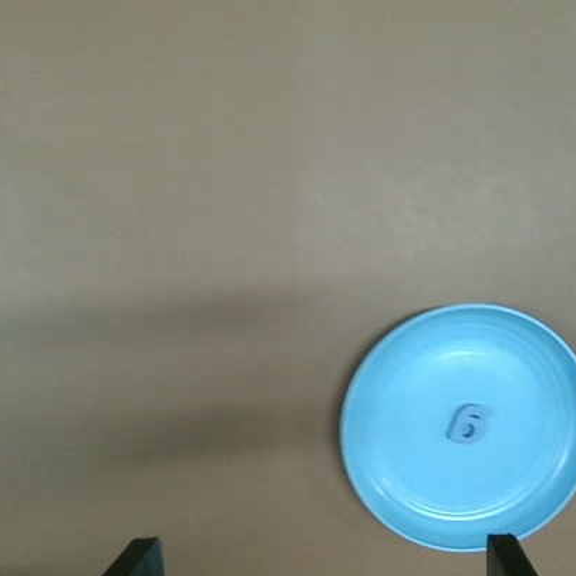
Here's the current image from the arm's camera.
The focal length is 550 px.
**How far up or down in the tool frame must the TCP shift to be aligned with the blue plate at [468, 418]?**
Move 0.031 m down.

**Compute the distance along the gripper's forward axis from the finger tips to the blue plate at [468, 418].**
Around 0.268 m to go.

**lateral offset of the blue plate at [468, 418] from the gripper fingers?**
Around 0.097 m right.

